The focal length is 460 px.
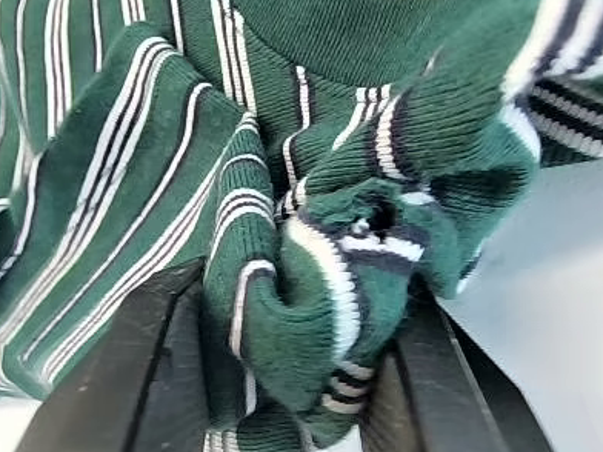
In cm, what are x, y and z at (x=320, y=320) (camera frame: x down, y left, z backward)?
(1.3, -0.3, -6.3)

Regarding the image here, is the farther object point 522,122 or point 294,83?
point 294,83

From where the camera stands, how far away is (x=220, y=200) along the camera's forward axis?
3.56 inches

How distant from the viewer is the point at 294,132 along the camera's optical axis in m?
0.109

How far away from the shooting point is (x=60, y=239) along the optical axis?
13.8 centimetres

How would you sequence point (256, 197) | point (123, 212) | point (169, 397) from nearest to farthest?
point (169, 397)
point (256, 197)
point (123, 212)

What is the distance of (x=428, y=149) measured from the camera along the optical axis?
0.220 ft

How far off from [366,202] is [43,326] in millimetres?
116

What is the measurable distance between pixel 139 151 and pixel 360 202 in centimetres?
7.9

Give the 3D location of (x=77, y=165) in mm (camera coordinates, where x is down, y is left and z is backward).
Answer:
(-18, 68, -135)

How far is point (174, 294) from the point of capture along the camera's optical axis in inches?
2.83

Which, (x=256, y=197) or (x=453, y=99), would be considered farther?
(x=256, y=197)

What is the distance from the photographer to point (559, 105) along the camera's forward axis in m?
0.074

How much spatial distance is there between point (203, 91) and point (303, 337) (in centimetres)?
7.7

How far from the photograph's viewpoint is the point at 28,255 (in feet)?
0.466

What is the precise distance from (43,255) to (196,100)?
73 millimetres

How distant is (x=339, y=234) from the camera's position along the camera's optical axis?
69 mm

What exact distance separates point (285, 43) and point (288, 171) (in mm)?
31

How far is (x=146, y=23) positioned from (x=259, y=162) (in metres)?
0.069

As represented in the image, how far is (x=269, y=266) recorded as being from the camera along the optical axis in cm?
7.4

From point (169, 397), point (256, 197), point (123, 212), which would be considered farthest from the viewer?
point (123, 212)

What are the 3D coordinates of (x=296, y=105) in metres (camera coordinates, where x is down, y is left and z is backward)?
(-0.028, 0.001, -0.110)
